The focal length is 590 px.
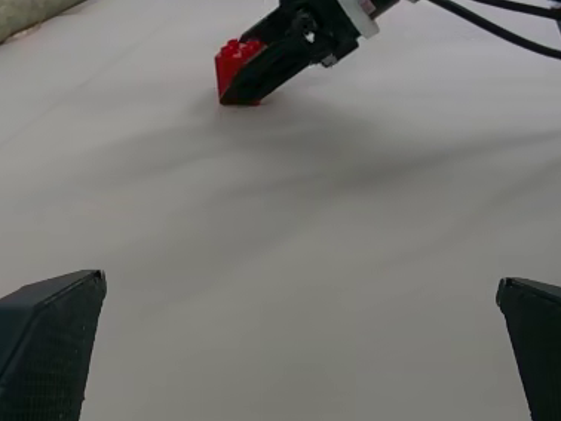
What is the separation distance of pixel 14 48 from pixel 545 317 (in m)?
0.655

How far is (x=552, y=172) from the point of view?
1.079 ft

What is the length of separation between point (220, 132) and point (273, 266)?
6.05 inches

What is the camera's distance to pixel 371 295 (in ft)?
0.819

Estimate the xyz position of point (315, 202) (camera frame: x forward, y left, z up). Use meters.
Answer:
(0.317, -0.018, 0.004)

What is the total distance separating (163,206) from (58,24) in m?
0.466

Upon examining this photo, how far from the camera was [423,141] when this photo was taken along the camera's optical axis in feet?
1.199

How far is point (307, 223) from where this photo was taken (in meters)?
0.301

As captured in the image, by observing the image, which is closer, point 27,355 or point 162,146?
point 27,355

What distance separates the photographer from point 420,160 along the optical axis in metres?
0.348

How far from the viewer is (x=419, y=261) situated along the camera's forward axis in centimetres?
26.8

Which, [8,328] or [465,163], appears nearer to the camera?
[8,328]

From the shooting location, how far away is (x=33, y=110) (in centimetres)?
46.9

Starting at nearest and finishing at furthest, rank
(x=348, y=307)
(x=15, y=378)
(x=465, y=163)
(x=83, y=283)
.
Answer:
(x=15, y=378) → (x=83, y=283) → (x=348, y=307) → (x=465, y=163)

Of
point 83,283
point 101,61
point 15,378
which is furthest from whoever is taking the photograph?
point 101,61

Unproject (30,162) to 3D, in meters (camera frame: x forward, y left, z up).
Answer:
(0.392, 0.168, 0.032)

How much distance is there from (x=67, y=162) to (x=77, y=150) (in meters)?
0.017

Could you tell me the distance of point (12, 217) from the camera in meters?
0.333

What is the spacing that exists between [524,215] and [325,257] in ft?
0.342

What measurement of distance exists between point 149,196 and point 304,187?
0.090 metres

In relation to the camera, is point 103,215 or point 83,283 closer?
point 83,283

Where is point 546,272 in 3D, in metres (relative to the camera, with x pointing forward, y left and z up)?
(0.258, -0.116, -0.027)

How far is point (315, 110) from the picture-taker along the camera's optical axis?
415 millimetres
